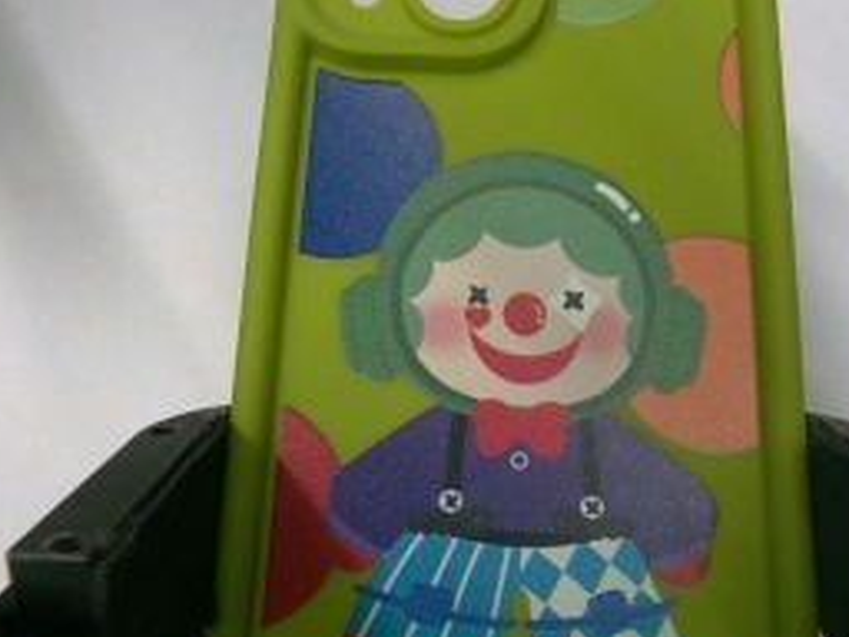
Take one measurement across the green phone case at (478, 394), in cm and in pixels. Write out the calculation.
Real span ≈ 6.5 cm
Opposite edges: (233, 394), (797, 394)
Span in pixels = 797 - 233 = 564 px
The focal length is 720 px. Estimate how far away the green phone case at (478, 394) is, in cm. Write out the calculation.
Depth = focal length × real span / span in pixels = 720 × 6.5 / 564 = 8.3 cm
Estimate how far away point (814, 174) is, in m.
0.17
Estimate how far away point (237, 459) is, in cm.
8.4
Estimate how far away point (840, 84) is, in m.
0.18
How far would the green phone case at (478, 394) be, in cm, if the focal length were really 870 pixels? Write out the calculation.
Depth = focal length × real span / span in pixels = 870 × 6.5 / 564 = 10.0 cm
